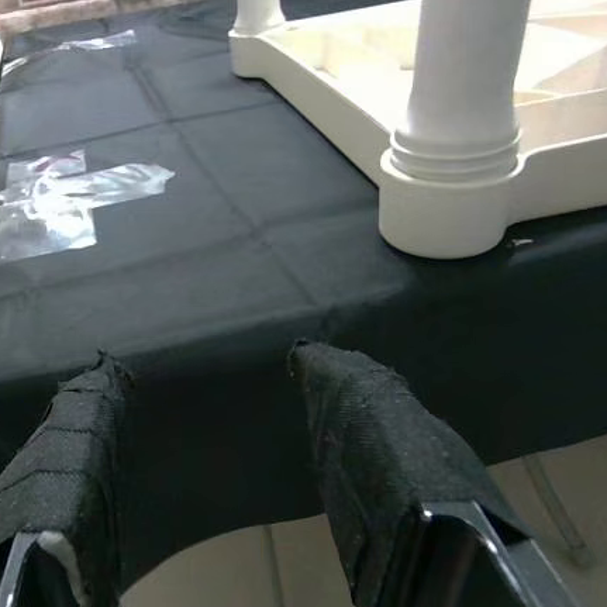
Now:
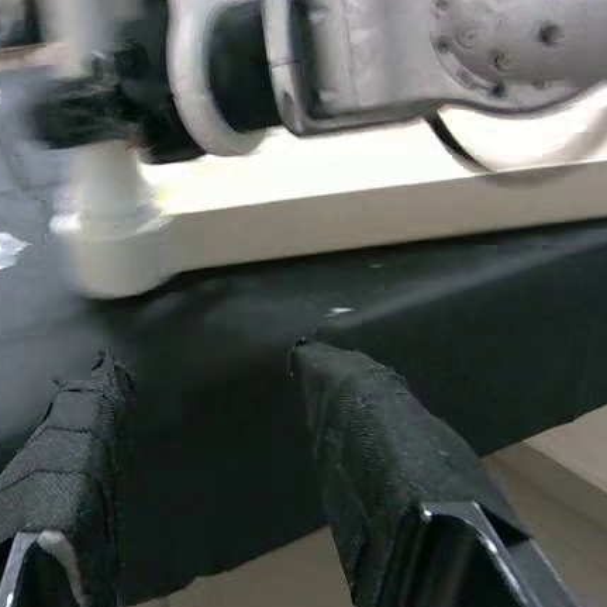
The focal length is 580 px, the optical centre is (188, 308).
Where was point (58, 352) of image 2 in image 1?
[214, 272]
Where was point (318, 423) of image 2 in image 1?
on the gripper
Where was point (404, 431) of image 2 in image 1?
on the gripper
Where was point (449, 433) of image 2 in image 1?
on the gripper
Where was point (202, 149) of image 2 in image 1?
moved
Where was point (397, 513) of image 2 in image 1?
on the gripper
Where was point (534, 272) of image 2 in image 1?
out of view
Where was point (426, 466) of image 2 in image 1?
on the gripper
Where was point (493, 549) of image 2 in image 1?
on the gripper
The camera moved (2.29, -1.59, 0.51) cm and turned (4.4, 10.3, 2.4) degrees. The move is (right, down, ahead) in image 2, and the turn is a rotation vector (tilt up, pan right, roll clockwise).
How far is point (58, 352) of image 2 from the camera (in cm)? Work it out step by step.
Same point in image 1: (214, 272)
Lens distortion: small
Without the rotation = (214, 272) rotated by (-4.4, -10.3, -2.4) degrees = (109, 318)
Parallax in x = 109 - 58 = 51 px
Pixels from centre = 109 - 188 = -79 px
Depth = (focal length * move right - pixels from centre * move ahead) / parallax = (580 * 2.29 - (-79) * 0.51) / 51 = (1328.2 - (-40.29)) / 51 = 1368.49 / 51 = 26.8 cm
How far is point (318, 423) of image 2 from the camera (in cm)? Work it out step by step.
Same point in image 1: it moves with the camera, so can't triangulate
Depth: about 9.4 cm
